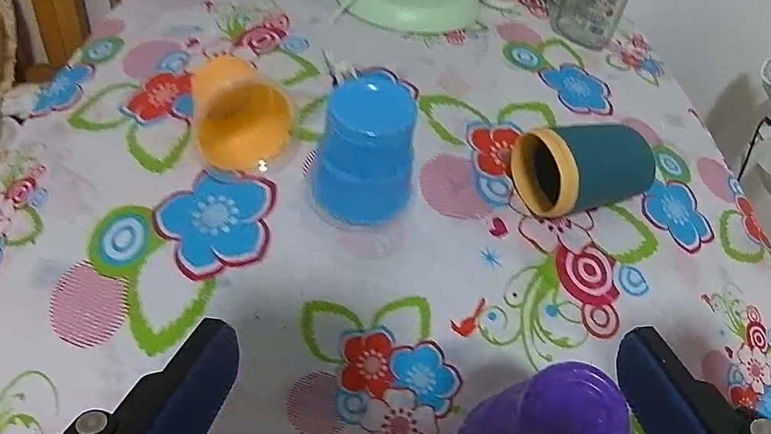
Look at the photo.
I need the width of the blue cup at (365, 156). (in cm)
about 5.8 cm
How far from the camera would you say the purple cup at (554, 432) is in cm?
about 16.4 cm
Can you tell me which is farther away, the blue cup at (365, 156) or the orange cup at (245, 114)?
the orange cup
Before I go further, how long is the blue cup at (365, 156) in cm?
about 9.5 cm
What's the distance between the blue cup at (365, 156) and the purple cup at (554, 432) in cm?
about 17.6 cm
